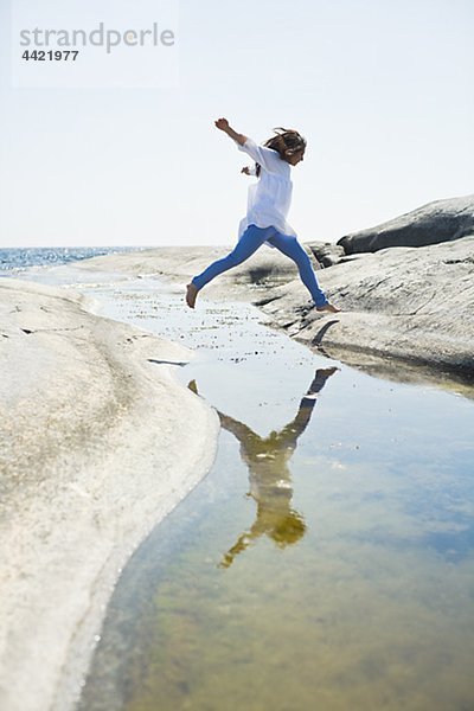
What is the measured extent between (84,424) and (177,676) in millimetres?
1852

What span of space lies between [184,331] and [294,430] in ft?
15.2

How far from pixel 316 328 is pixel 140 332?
2.23 metres

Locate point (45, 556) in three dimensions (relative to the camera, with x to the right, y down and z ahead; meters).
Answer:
(-0.66, 0.69, 2.31)

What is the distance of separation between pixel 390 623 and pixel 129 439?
181 centimetres

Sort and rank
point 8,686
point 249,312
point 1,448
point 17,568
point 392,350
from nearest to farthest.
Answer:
point 8,686
point 17,568
point 1,448
point 392,350
point 249,312

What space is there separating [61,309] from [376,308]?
376cm

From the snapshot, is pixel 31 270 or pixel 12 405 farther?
pixel 31 270

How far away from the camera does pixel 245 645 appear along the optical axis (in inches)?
79.0

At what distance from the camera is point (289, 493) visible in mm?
3201

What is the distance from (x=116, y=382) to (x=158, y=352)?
2.11 m

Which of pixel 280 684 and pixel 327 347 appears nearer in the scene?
pixel 280 684

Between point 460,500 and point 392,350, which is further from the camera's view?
point 392,350

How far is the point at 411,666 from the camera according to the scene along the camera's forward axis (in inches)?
75.9

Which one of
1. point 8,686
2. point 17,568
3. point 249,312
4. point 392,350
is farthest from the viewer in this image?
point 249,312

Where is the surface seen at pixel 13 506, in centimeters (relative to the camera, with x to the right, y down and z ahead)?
(-84, 57, 253)

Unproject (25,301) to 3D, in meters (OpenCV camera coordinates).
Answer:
(-2.37, -0.60, 7.50)

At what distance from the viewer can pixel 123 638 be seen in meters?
2.03

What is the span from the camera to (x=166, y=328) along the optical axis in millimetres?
8891

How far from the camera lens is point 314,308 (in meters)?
9.30

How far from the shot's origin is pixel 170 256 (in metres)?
26.8

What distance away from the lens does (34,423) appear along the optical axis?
3.30 metres

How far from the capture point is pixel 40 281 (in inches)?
683
